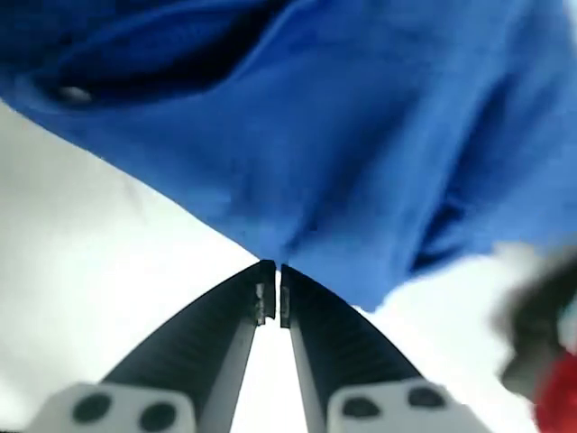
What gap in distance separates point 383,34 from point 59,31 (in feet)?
0.322

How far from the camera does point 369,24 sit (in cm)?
11.8

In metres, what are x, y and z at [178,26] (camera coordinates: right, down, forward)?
(-0.036, -0.057, 0.122)

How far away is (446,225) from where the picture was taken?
0.470 ft

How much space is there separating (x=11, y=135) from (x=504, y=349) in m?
0.215

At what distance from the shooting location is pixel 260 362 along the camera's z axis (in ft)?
0.648

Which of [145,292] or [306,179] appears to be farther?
[145,292]

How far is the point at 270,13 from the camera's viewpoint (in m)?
0.117

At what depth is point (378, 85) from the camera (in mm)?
126

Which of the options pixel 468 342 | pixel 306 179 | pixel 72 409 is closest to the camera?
pixel 72 409

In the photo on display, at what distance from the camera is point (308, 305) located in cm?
11.3

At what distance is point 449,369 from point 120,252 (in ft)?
0.509

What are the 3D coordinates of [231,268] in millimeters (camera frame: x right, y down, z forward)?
(-28, 22, 170)

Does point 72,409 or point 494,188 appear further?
point 494,188

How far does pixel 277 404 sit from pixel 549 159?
169 millimetres

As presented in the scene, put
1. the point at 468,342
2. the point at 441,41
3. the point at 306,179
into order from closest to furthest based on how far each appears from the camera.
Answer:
the point at 441,41
the point at 306,179
the point at 468,342

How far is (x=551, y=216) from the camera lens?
0.139m

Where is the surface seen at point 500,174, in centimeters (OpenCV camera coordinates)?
(6.5, -1.4, 13.2)

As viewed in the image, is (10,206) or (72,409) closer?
(72,409)

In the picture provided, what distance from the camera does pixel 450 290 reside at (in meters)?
0.165

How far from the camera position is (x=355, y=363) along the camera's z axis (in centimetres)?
8.9

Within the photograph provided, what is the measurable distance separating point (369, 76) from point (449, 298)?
0.096m

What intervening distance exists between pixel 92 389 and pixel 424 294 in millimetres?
128
